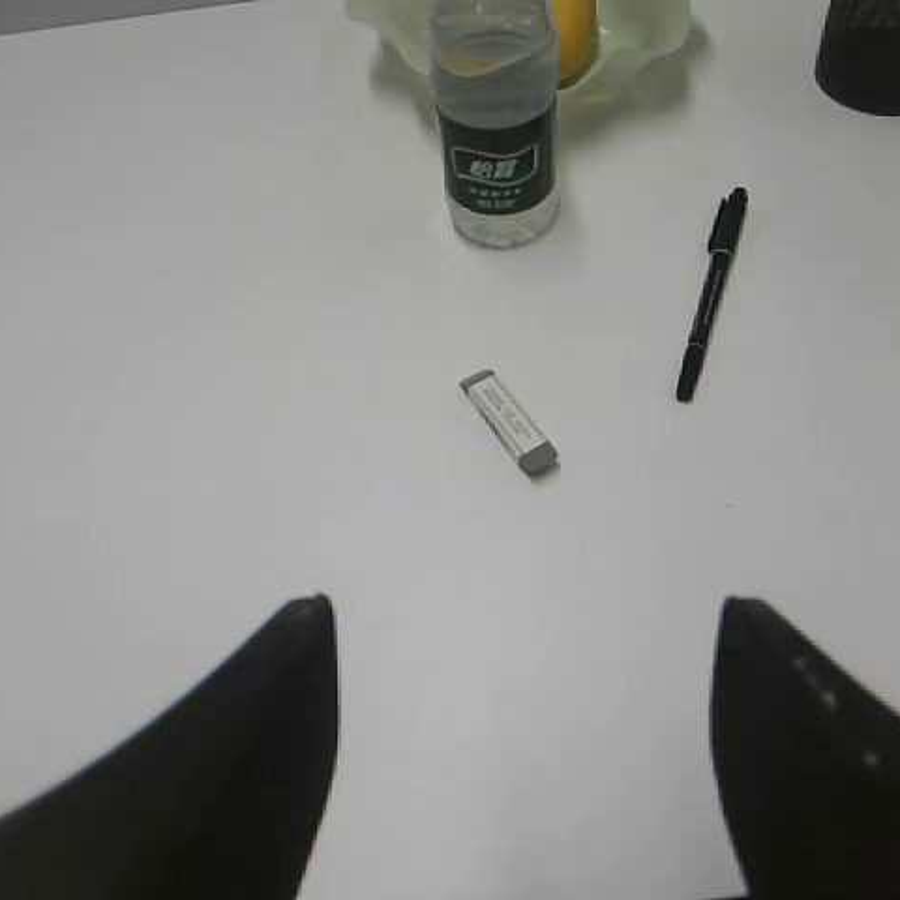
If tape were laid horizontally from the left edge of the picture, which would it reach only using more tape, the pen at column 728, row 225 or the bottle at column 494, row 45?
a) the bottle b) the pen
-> b
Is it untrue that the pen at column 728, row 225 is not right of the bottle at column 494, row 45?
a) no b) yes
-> b
